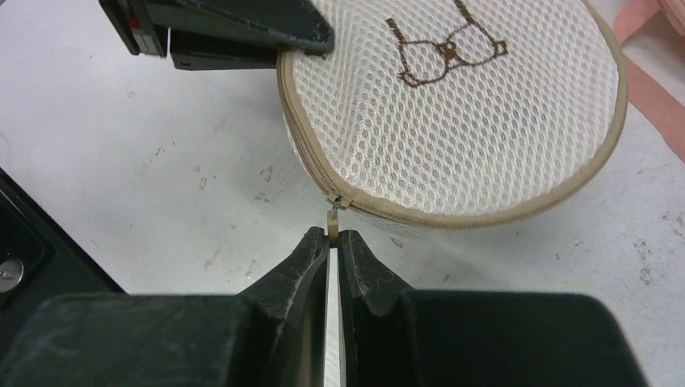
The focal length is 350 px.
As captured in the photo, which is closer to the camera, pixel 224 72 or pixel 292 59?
pixel 292 59

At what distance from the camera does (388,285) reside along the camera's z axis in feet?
0.280

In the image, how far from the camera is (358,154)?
14.8 centimetres

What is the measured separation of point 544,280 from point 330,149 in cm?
18.0

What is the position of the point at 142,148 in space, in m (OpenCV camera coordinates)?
(-0.189, -0.042, 0.333)

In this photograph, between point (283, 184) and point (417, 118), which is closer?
point (417, 118)

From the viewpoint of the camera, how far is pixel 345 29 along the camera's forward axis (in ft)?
0.545

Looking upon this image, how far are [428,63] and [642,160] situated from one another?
196 mm

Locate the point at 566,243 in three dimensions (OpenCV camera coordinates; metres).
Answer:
(0.154, 0.034, 0.236)

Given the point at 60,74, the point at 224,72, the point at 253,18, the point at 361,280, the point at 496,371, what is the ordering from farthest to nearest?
1. the point at 60,74
2. the point at 224,72
3. the point at 253,18
4. the point at 361,280
5. the point at 496,371

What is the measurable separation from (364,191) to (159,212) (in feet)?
0.776

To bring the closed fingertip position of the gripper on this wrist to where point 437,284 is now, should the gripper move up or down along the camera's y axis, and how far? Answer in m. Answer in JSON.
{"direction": "down", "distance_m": 0.045}

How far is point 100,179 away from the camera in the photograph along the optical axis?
332 millimetres

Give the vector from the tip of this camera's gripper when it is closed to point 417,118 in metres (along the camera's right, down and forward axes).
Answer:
(0.037, -0.051, 0.003)

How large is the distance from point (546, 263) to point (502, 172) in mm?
126

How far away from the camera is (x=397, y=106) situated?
15.5 centimetres

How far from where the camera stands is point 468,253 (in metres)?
0.246

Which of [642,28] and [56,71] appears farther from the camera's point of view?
[56,71]

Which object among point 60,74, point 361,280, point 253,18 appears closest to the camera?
point 361,280

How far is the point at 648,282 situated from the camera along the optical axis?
22.0 centimetres

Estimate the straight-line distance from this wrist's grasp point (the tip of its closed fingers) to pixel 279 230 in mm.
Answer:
138

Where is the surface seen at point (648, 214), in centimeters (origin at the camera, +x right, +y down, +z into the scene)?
(20.7, 1.4, 23.2)

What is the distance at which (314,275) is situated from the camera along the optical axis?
0.092 metres

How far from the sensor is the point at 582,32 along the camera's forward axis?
16.0 cm

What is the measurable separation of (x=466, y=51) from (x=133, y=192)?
11.86 inches

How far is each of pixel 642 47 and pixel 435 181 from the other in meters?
0.251

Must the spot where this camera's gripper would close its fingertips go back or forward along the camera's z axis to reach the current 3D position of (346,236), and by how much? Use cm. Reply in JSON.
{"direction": "back", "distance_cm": 1.9}
